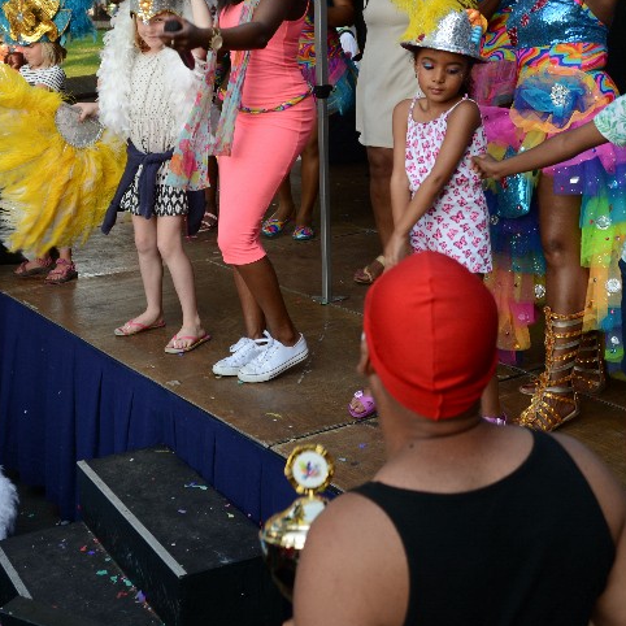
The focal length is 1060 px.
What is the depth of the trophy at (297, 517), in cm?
169.3
